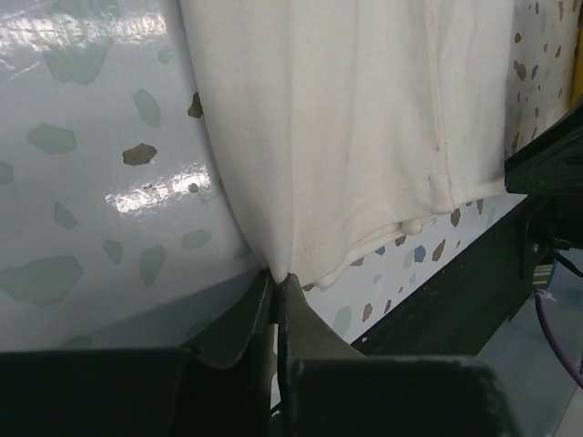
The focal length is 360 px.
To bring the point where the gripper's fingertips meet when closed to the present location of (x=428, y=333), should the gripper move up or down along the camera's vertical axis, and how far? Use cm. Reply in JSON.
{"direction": "down", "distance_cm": 5.7}

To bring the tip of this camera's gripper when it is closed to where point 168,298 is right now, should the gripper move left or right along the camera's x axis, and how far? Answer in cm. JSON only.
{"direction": "left", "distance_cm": 3.7}

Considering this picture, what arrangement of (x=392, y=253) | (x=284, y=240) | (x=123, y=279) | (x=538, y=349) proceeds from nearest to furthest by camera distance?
(x=123, y=279) < (x=284, y=240) < (x=392, y=253) < (x=538, y=349)

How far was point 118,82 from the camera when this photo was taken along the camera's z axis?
103 millimetres

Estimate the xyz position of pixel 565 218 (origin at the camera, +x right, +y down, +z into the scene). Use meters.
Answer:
(0.283, -0.003, 0.371)

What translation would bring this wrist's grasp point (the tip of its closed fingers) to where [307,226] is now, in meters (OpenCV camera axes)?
(0.013, -0.022, 0.010)

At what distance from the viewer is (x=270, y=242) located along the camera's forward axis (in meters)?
0.14

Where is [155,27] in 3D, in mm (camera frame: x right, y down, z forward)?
(-43, -59, 106)

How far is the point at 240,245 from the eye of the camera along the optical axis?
141 millimetres

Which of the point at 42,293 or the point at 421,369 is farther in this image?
the point at 42,293

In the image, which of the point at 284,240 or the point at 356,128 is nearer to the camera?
the point at 284,240

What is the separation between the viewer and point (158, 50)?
4.25 inches

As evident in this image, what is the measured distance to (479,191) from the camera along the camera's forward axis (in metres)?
0.26

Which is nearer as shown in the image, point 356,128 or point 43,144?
point 43,144

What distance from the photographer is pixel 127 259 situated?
11.4cm

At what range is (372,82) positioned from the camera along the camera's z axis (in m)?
0.17

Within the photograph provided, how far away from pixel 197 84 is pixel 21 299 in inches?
3.24

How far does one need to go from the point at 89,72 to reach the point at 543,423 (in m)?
0.80

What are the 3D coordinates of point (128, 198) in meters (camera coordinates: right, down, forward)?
(-0.053, -0.007, 0.111)

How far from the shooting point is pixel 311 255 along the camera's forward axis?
0.533 feet

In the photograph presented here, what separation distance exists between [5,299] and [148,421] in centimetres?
9.3

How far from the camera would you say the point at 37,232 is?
0.10 m

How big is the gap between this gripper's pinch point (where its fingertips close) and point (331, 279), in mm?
38

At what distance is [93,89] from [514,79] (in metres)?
0.31

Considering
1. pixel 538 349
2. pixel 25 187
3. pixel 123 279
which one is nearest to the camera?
pixel 25 187

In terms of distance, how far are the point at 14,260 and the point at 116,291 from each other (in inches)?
1.13

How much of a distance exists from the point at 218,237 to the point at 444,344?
8.79 inches
